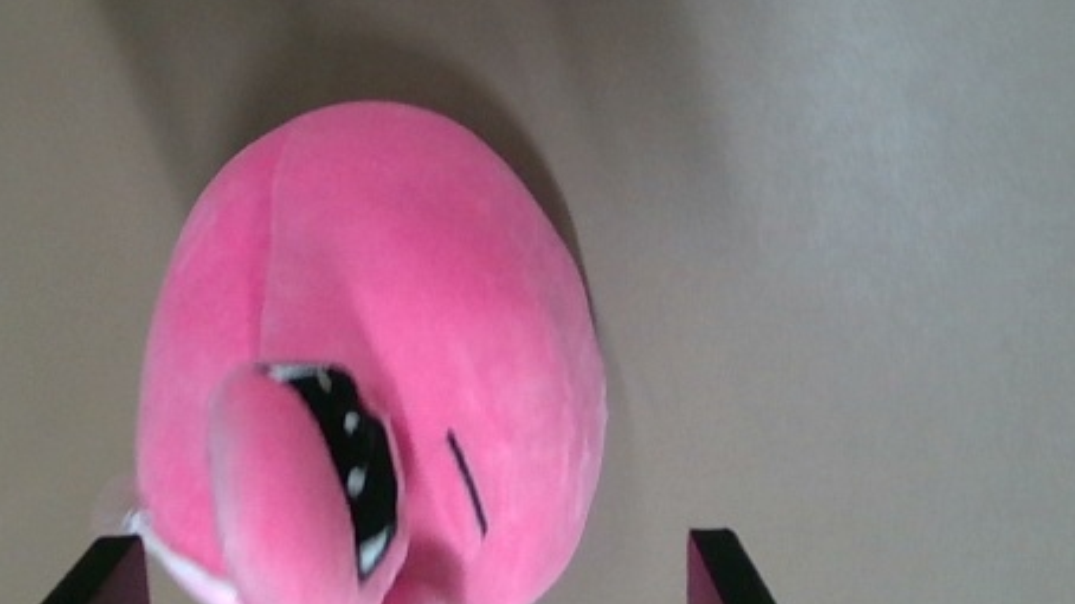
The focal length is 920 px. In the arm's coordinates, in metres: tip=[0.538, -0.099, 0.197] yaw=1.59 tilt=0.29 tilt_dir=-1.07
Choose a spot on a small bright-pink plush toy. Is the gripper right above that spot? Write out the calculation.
Small bright-pink plush toy: pixel (370, 429)
Going straight down, the gripper lands at: (532, 332)
Gap right in the image: about -0.028 m
Gap up in the image: about -0.005 m
Image right, in the arm's axes = (cos(yaw), sin(yaw)) = (cos(1.59), sin(1.59)) = (-0.019, 1.000)
Image up, in the arm's axes = (-sin(yaw), cos(yaw)) = (-1.000, -0.019)
Move = gap right * image right + gap up * image up = -0.028 * (-0.019, 1.000) + (-0.005) * (-1.000, -0.019) = (0.006, -0.028) m
Goal = tip + move = (0.538, -0.099) + (0.006, -0.028) = (0.544, -0.127) m
Distance to move = sqrt(0.006^2 + (-0.028)^2) = 0.029 m
Lined up (within 0.02 m)? 0.029 >= 0.02, so no
